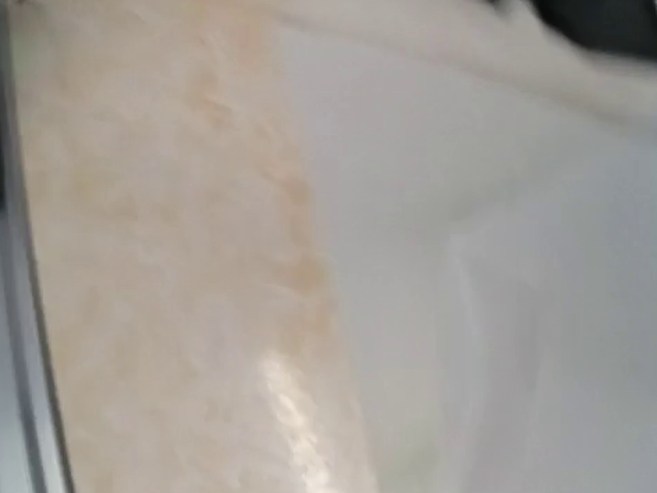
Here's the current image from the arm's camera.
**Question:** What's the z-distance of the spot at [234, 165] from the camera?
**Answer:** I'd estimate 29.7 cm.

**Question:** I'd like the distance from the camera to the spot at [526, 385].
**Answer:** Looks like 21.5 cm.

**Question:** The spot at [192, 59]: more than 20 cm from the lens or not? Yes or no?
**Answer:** Yes.

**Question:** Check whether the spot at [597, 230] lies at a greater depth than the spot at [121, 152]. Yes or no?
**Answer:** No.

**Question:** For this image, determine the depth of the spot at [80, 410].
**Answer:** Approximately 28.8 cm.

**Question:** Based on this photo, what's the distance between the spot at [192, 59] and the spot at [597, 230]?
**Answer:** ~20.7 cm

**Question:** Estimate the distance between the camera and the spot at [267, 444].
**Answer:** I'd say 24.6 cm.

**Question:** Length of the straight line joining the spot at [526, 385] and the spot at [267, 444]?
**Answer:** Close to 9.3 cm.

